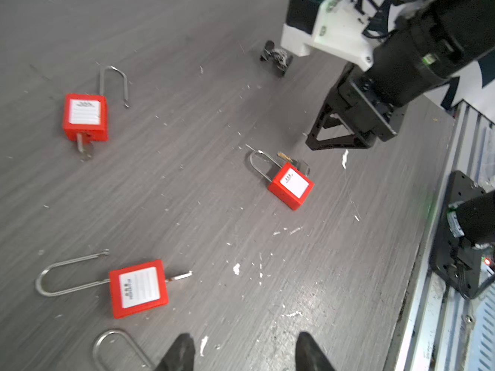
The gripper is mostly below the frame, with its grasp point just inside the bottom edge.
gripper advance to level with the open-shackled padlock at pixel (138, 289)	11 cm
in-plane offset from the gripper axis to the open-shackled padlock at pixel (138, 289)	Left: 9 cm and down: 7 cm
